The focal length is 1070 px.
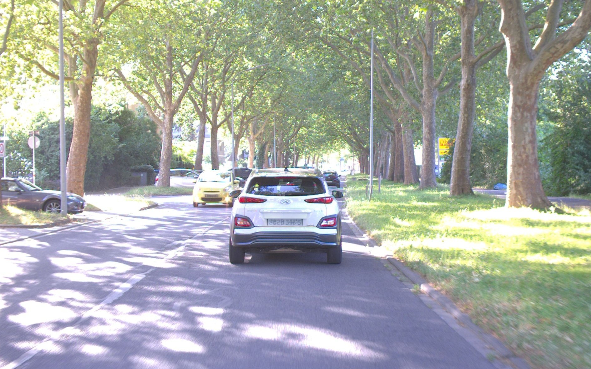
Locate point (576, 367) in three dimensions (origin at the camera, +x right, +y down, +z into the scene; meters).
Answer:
(2.00, 1.30, 7.61)

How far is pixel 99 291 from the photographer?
522 inches

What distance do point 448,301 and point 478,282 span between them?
3.08 ft

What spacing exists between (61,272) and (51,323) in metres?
5.22

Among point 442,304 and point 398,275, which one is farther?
point 398,275

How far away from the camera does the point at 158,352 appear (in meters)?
8.94

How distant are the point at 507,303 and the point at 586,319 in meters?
1.58

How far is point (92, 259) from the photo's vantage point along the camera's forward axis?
18.2 metres

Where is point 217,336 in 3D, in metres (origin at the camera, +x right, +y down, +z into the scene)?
(-0.70, 1.37, 9.68)

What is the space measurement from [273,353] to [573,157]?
40276mm

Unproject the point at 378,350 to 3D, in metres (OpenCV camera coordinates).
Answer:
(0.70, 1.39, 9.01)

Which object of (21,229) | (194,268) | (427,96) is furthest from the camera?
(427,96)

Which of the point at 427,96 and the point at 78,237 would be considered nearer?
the point at 78,237

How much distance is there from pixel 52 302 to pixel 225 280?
319cm

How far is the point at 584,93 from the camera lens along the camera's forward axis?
4530 centimetres

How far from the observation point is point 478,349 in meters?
9.00

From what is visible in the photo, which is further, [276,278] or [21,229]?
[21,229]

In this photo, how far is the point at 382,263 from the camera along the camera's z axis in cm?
1758

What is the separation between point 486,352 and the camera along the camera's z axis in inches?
356

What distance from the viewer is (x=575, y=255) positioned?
51.0ft

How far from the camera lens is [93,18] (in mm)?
43754

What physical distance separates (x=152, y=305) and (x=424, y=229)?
11.6 m

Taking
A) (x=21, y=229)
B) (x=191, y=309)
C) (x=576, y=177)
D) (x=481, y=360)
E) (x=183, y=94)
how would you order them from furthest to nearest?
1. (x=183, y=94)
2. (x=576, y=177)
3. (x=21, y=229)
4. (x=191, y=309)
5. (x=481, y=360)
